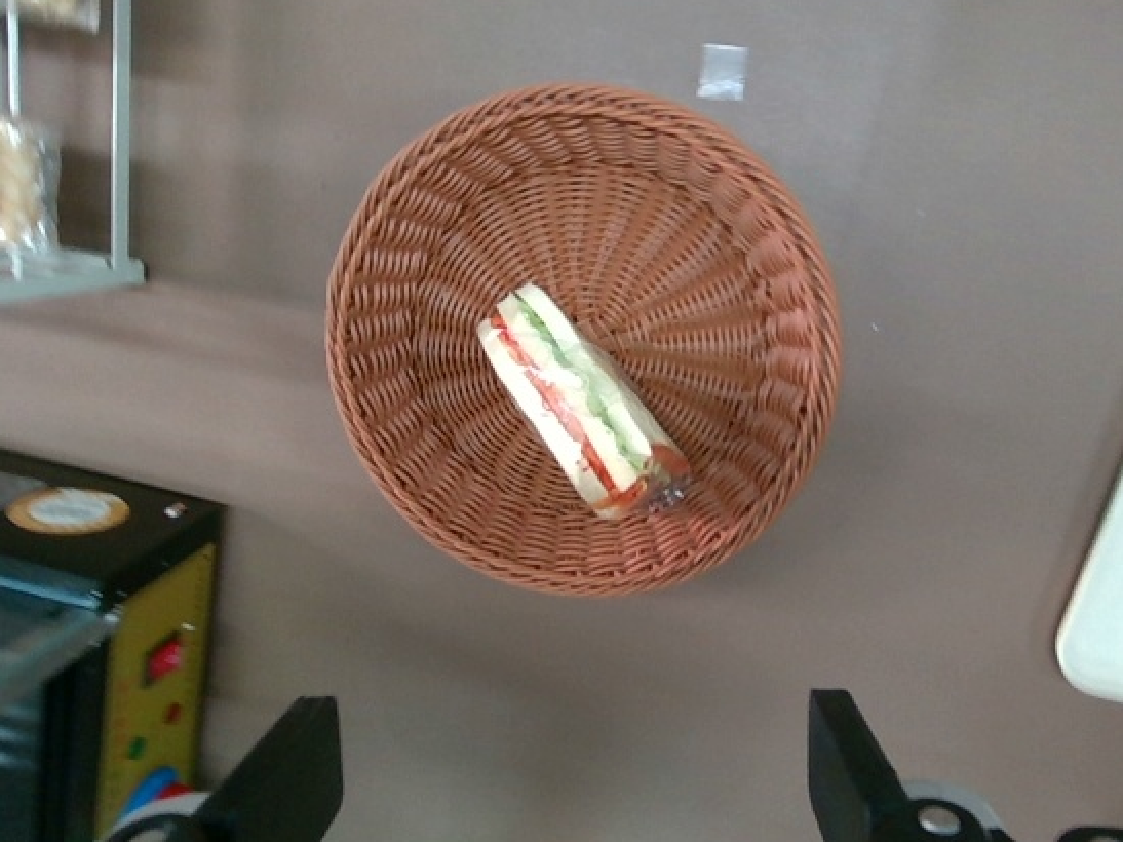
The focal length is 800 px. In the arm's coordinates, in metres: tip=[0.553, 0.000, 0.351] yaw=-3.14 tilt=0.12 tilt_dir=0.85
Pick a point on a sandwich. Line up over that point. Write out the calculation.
Sandwich: at (610, 446)
Where the gripper would land: (648, 357)
Gap right in the picture ≈ -0.015 m
Gap up in the picture ≈ -0.027 m
Picture right, in the arm's axes = (cos(yaw), sin(yaw)) = (cos(-3.14), sin(-3.14)) = (-1.000, -0.002)
Picture up, in the arm's axes = (-sin(yaw), cos(yaw)) = (0.002, -1.000)
Move = gap right · picture right + gap up · picture up = -0.015 · (-1.000, -0.002) + (-0.027) · (0.002, -1.000) = (0.015, 0.027) m
Goal = tip + move = (0.553, 0.000) + (0.015, 0.027) = (0.568, 0.027) m
Length of the move = √(0.015² + 0.027²) = 0.031 m
Lined up to begin with (within 0.02 m)? 0.031 ≥ 0.02, so no
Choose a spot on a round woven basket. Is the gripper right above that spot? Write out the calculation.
Round woven basket: at (596, 194)
Where the gripper would land: (648, 357)
Gap right in the picture ≈ -0.032 m
Gap up in the picture ≈ 0.098 m
Picture right, in the arm's axes = (cos(yaw), sin(yaw)) = (cos(-3.14), sin(-3.14)) = (-1.000, -0.002)
Picture up, in the arm's axes = (-sin(yaw), cos(yaw)) = (0.002, -1.000)
Move = gap right · picture right + gap up · picture up = -0.032 · (-1.000, -0.002) + 0.098 · (0.002, -1.000) = (0.032, -0.098) m
Goal = tip + move = (0.553, 0.000) + (0.032, -0.098) = (0.585, -0.098) m
Length of the move = √(0.032² + (-0.098)²) = 0.103 m
Lined up (within 0.02 m)? 0.103 ≥ 0.02, so no
